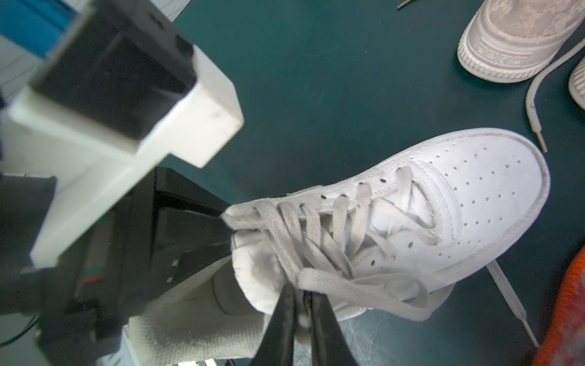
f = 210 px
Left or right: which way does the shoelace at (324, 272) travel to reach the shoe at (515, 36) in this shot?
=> right
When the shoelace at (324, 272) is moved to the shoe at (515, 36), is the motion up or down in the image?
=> up
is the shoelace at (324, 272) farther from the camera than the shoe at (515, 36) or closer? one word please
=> closer
